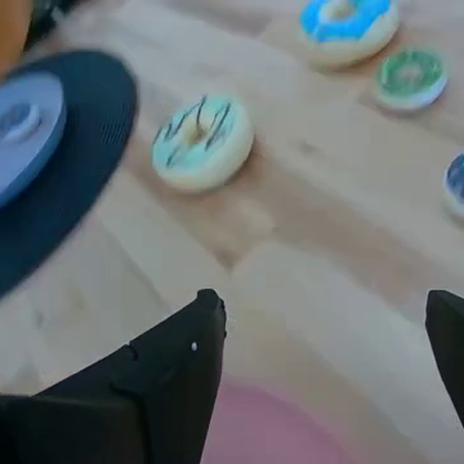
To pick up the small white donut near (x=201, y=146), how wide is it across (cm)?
Roughly 7.8 cm
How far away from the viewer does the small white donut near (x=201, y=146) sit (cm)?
Roughly 29.8 cm
